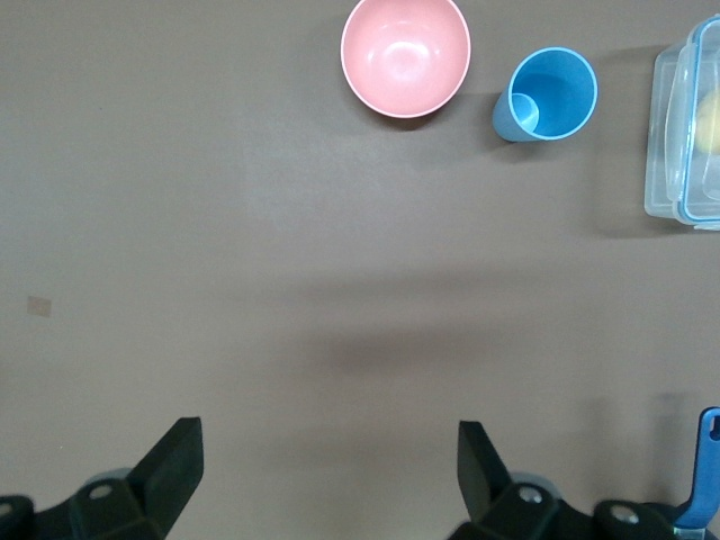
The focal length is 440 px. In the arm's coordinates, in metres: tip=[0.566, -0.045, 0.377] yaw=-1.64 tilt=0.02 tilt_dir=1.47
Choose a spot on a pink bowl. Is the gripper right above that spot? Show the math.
Pink bowl: at (403, 47)
Spot straight below the gripper: (358, 284)
Error right in the image ≈ 0.054 m
Error up in the image ≈ 0.271 m
Image right, in the arm's axes = (cos(yaw), sin(yaw)) = (cos(-1.64), sin(-1.64)) = (-0.069, -0.998)
Image up, in the arm's axes = (-sin(yaw), cos(yaw)) = (0.998, -0.069)
Move = error right × image right + error up × image up = 0.054 × (-0.069, -0.998) + 0.271 × (0.998, -0.069) = (0.267, -0.073) m
New position = tip + move = (0.566, -0.045) + (0.267, -0.073) = (0.833, -0.118) m
Distance to move = √(0.267² + (-0.073)²) = 0.277 m
Lined up (within 0.02 m)? 0.277 ≥ 0.02, so no
